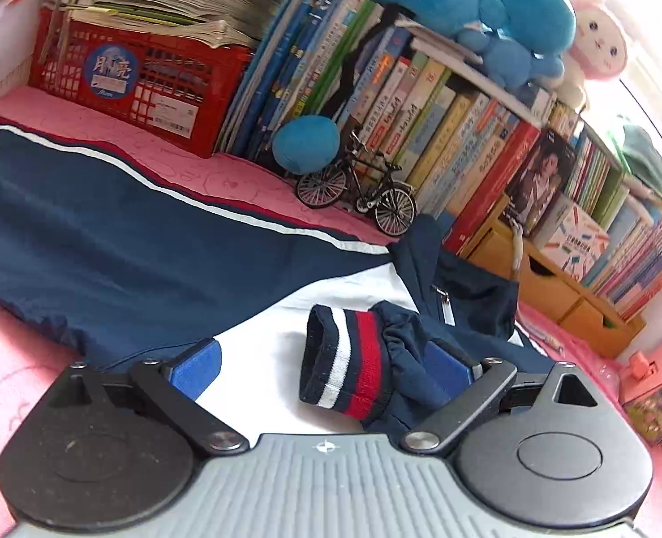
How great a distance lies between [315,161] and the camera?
361 mm

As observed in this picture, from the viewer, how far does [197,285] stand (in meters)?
0.204

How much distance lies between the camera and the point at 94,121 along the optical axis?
0.310 m

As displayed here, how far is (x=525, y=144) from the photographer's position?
0.349 m

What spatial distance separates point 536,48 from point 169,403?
0.507m

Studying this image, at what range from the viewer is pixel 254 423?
0.155 m

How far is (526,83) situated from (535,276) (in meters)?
0.285

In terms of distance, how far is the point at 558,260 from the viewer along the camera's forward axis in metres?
0.429

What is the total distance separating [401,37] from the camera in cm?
31.9

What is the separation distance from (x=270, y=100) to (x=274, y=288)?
0.240 metres

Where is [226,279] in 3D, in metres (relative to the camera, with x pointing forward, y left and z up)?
(0.222, 0.071, -0.008)

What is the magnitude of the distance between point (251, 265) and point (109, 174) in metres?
0.153

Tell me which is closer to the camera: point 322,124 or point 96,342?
point 96,342

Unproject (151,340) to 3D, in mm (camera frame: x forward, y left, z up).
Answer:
(148, 90, -36)

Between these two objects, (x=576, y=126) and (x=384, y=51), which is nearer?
(x=384, y=51)

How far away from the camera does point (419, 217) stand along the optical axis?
0.341 metres

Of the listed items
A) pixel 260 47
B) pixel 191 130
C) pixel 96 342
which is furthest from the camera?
pixel 191 130

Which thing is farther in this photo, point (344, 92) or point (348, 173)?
point (348, 173)

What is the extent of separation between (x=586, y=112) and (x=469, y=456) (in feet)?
2.012

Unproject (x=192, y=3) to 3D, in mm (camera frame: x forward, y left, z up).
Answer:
(224, 131, 254)

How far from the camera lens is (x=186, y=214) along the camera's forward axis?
258 millimetres

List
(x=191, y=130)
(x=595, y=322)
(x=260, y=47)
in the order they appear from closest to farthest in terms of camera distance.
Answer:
1. (x=260, y=47)
2. (x=191, y=130)
3. (x=595, y=322)

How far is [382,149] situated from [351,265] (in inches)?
7.76
